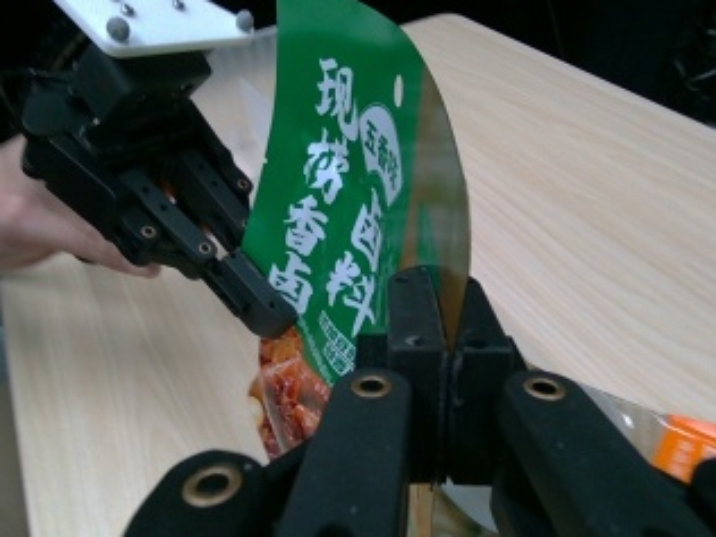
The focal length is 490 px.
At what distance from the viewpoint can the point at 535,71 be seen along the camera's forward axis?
1.819 feet

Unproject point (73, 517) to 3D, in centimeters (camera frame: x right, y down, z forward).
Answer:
(-14.5, 12.8, 25.7)

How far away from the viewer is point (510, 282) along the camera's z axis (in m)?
0.339

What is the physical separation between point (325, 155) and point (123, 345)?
23.6 cm

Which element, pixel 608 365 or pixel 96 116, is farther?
pixel 608 365

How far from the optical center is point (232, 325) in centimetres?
33.5

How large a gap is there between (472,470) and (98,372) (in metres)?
0.304

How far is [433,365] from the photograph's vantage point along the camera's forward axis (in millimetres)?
75

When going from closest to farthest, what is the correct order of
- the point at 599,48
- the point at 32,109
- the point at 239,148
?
the point at 32,109 → the point at 239,148 → the point at 599,48

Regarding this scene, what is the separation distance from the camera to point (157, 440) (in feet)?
0.926

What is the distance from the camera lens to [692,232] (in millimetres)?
356

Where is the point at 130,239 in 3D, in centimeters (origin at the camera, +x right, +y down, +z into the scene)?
(-9.1, -1.2, 20.1)

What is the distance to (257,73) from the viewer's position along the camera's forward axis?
17.98 inches

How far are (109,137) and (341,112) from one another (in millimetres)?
109

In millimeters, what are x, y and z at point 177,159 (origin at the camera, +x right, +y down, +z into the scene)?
(-81, -49, 226)

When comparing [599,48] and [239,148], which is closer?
[239,148]

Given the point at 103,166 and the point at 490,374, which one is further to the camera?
the point at 103,166

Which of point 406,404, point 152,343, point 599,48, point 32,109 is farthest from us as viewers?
point 599,48

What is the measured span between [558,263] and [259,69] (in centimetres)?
31.4

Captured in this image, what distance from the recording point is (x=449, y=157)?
0.312 ft

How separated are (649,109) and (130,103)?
48.6 cm

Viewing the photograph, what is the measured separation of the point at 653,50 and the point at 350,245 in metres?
1.422

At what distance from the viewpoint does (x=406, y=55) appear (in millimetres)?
108
